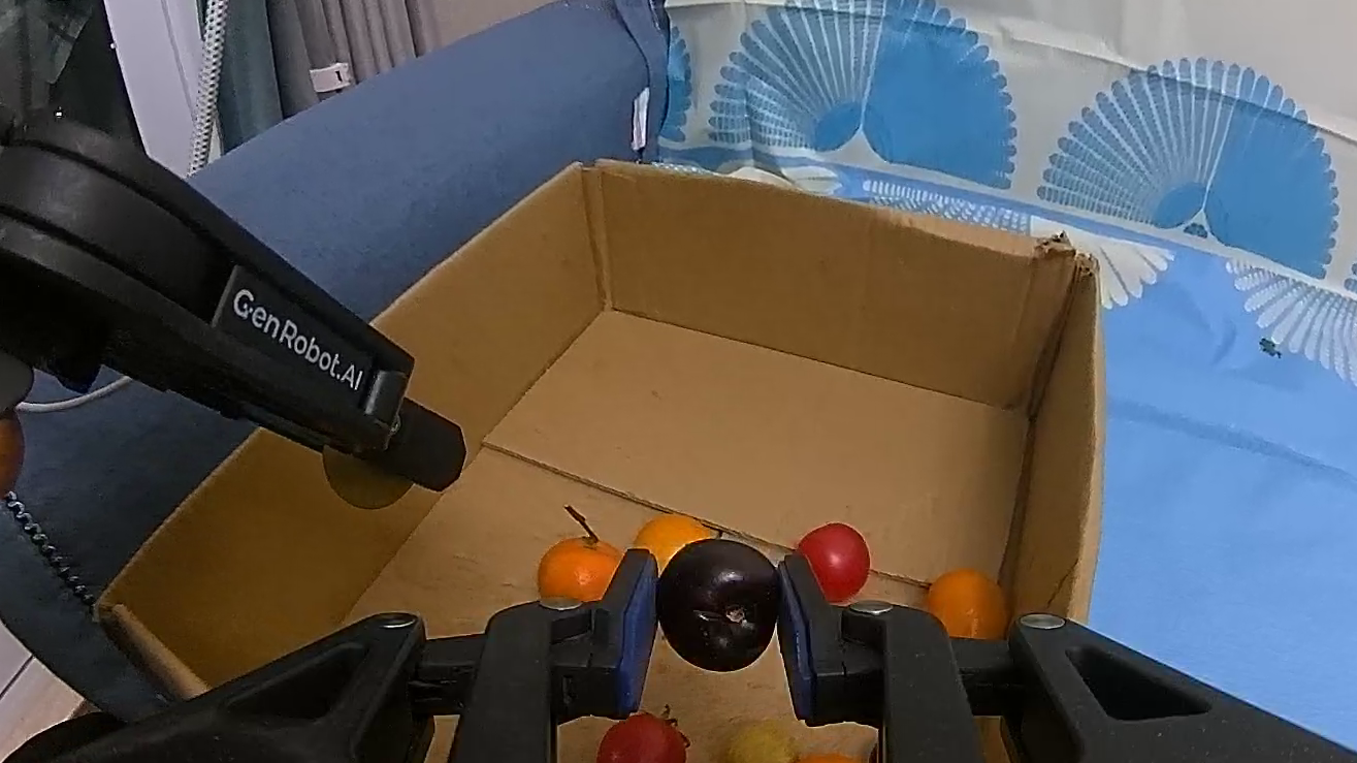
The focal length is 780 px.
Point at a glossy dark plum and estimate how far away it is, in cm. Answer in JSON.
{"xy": [717, 617], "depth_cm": 12.7}
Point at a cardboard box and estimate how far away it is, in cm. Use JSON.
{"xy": [810, 280], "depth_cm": 40.9}
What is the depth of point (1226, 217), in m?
0.53
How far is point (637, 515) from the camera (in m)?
0.36
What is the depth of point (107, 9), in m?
0.71
